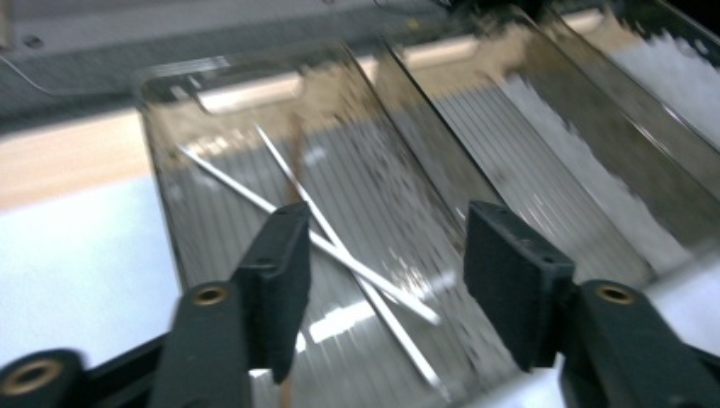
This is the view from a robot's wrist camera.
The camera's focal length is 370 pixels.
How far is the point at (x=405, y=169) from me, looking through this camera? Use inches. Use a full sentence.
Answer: Looking through the camera, the point at (x=405, y=169) is about 12.2 inches away.
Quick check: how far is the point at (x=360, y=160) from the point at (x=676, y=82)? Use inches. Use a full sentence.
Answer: The 3D distance between the point at (x=360, y=160) and the point at (x=676, y=82) comes to 15.0 inches.
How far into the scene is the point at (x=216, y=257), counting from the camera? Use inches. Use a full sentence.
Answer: In this image, the depth of the point at (x=216, y=257) is roughly 10.4 inches.
